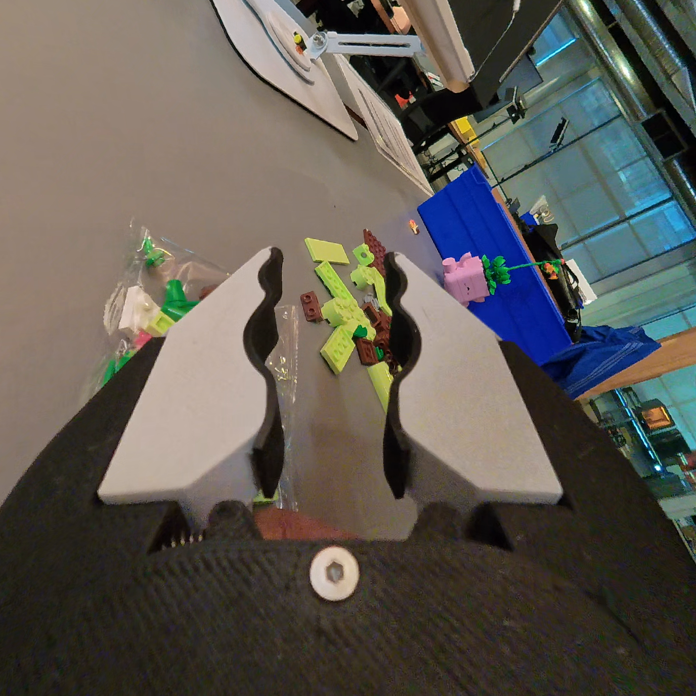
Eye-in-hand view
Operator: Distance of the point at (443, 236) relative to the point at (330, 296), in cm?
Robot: 39.0 centimetres
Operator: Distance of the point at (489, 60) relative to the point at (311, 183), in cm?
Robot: 30.3 centimetres
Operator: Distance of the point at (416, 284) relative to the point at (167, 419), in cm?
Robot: 7.1 centimetres
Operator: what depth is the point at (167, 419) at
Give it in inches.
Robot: 3.0 inches
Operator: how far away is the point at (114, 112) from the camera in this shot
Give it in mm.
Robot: 159 millimetres
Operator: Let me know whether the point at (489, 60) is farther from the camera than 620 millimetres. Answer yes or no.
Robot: No
